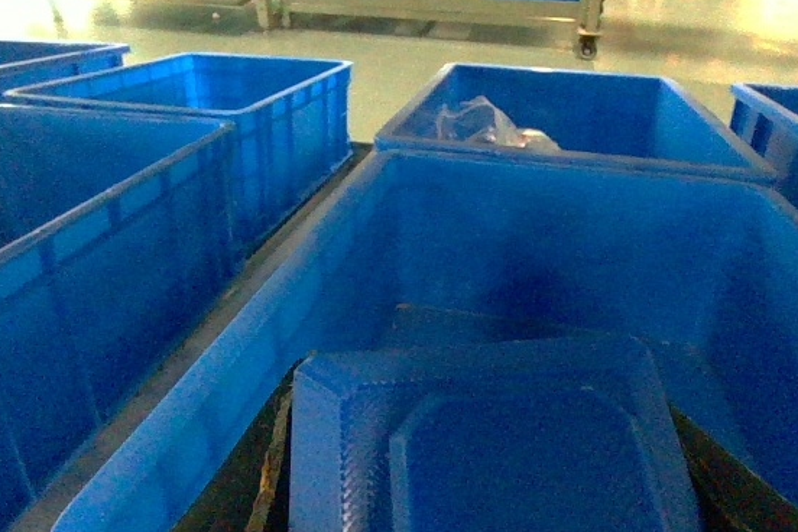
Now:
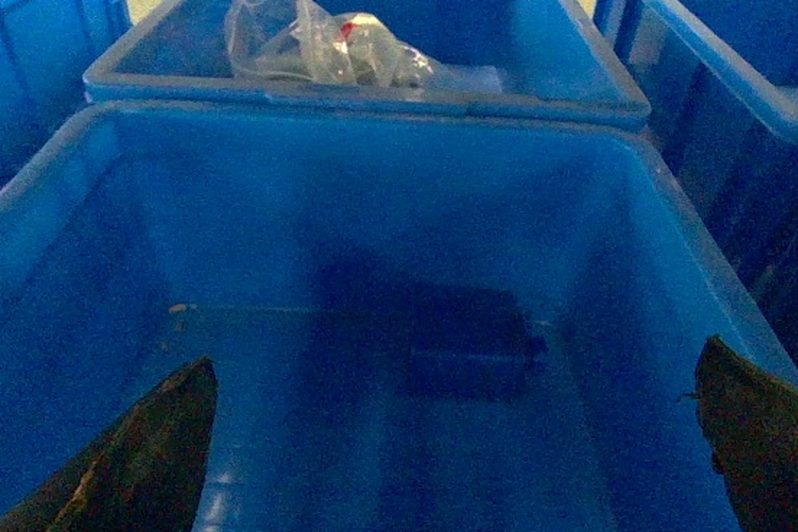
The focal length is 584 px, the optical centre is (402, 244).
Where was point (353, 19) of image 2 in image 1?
[524, 132]
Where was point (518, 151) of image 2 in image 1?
[673, 194]
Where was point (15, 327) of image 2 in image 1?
[352, 258]
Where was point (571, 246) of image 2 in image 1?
[714, 271]
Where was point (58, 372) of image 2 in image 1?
[357, 303]
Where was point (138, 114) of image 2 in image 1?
[412, 157]
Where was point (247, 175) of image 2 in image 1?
[475, 204]
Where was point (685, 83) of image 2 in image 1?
out of view
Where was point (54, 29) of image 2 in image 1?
[311, 127]
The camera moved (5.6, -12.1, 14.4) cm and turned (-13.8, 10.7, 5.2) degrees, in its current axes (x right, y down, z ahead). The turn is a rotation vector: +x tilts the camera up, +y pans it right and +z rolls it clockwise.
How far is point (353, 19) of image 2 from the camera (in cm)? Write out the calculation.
Match in image 1: (524, 132)
Lens distortion: small
Without the rotation = (524, 132) rotated by (13.8, -10.7, -5.2) degrees = (400, -27)
Shift in x = 400 − 353 = 47 px
Pixels from centre = 400 − 402 = -2 px
Depth = (focal length × move right − pixels from centre × move ahead) / shift = (584 × 5.6 − (-2) × 14.4) / 47 = (3270.4 − (-28.8)) / 47 = 3299.2 / 47 = 70.2 cm
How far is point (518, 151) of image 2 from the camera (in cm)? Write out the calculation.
Match in image 1: (673, 194)
Lens distortion: small
Without the rotation = (673, 194) rotated by (13.8, -10.7, -5.2) degrees = (548, 35)
Shift in y = 35 − 151 = -116 px
Pixels from centre = 35 − 244 = -209 px
Depth = (focal length × move down − pixels from centre × move ahead) / shift = (584 × (-12.1) − (-209) × 14.4) / (-116) = (-7066.4 − (-3009.6)) / (-116) = -4056.8 / (-116) = 35.0 cm
